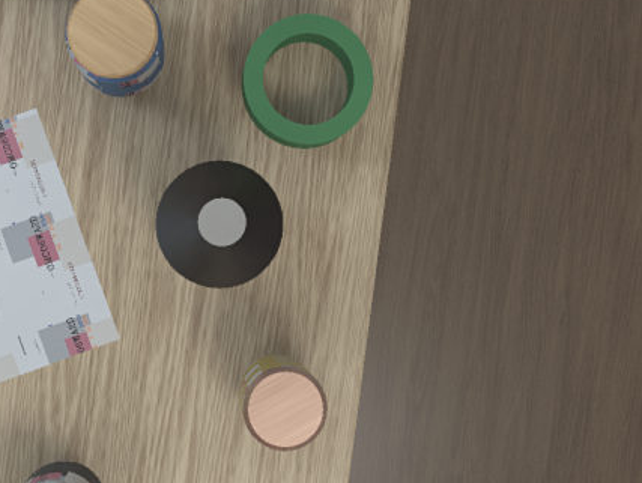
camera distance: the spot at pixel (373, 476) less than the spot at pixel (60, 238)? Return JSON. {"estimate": false}
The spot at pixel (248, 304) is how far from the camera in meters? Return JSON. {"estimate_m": 1.14}
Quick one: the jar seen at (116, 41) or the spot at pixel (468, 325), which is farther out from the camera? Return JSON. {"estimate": "spot at pixel (468, 325)"}
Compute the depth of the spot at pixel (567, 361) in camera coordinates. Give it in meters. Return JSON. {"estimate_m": 2.11}
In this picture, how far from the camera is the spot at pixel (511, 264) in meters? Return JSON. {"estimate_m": 2.10}
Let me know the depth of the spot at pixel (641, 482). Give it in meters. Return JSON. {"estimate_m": 2.12}
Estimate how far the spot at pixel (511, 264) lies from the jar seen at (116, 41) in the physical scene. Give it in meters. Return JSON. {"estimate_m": 1.20}
